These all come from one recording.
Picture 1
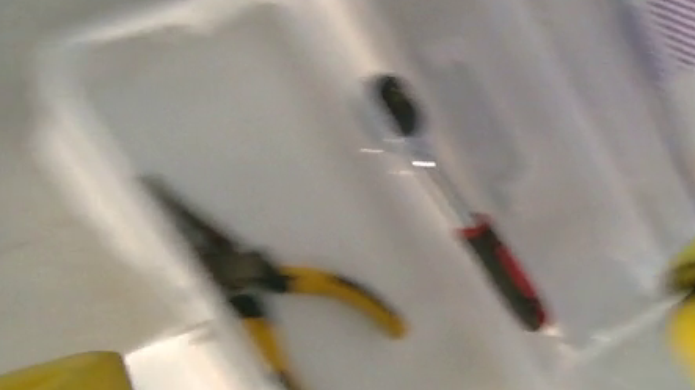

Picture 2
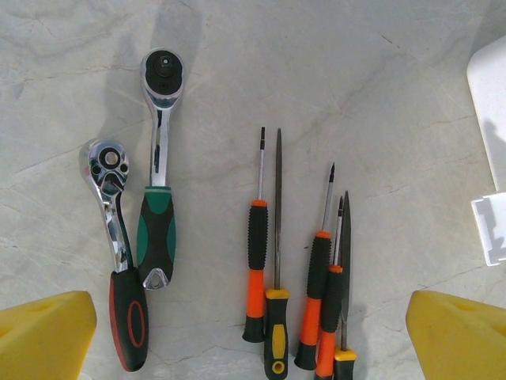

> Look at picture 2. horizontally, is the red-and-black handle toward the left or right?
left
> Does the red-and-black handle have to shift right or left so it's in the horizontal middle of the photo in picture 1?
left
